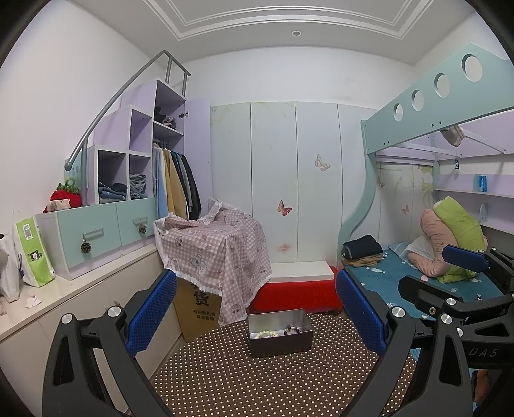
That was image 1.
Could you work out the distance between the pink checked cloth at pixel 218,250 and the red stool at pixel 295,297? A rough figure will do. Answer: Around 0.8 m, point to point.
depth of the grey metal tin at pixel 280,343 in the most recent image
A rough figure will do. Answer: The grey metal tin at pixel 280,343 in the most recent image sits about 0.4 m away.
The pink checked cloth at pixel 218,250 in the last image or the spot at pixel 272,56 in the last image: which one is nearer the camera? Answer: That's the pink checked cloth at pixel 218,250 in the last image.
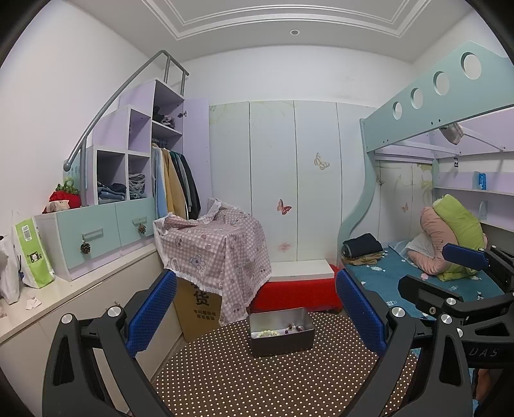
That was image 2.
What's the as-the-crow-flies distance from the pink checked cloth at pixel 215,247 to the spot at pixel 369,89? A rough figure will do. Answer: Looks like 2.0 m.
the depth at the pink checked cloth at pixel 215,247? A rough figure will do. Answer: 1.0 m from the camera.
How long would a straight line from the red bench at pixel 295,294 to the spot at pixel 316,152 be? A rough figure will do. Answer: Looks like 1.2 m.
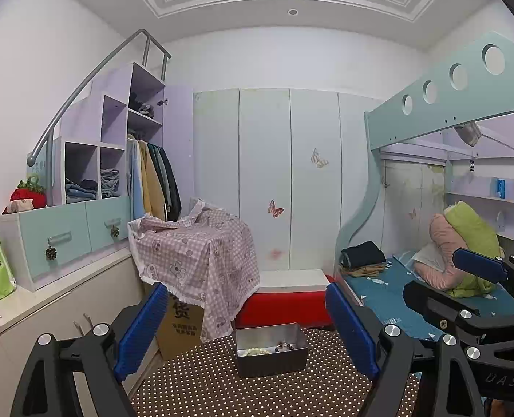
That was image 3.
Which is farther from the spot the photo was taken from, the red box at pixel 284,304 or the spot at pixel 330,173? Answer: the spot at pixel 330,173
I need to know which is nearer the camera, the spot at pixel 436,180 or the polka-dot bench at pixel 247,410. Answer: the polka-dot bench at pixel 247,410
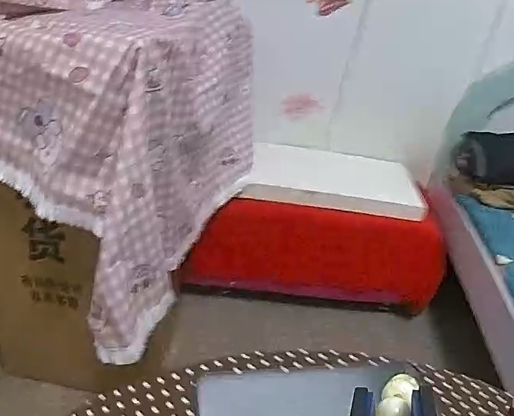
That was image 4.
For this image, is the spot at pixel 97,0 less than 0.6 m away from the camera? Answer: No.
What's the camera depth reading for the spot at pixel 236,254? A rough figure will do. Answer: I'd estimate 1.4 m.
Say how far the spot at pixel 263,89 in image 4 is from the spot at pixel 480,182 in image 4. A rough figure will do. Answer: 0.7 m
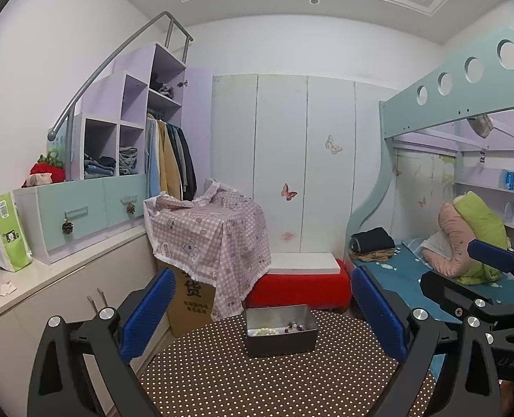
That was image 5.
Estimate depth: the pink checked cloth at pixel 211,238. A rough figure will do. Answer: It's 1.0 m away.
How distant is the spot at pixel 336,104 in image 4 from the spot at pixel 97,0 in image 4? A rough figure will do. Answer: It comes to 0.8 m.
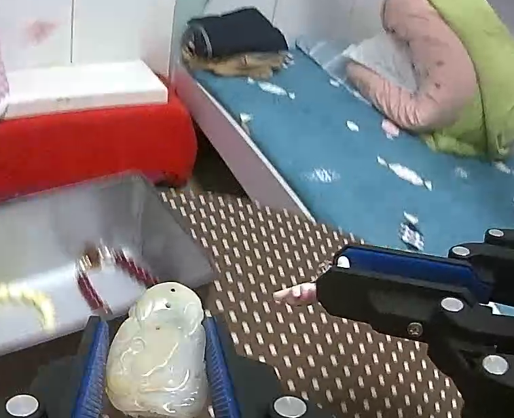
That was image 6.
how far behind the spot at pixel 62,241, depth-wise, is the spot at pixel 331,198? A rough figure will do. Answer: My estimate is 0.7 m.
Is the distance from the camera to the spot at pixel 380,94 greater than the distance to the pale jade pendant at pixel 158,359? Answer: Yes.
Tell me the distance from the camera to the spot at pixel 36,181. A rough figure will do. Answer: Maybe 1.2 m.
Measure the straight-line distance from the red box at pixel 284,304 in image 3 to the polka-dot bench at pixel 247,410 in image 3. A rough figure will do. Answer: The distance is about 1.2 m.
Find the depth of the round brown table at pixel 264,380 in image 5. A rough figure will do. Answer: About 0.3 m from the camera.
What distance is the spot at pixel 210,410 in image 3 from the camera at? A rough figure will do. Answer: 0.3 m from the camera.
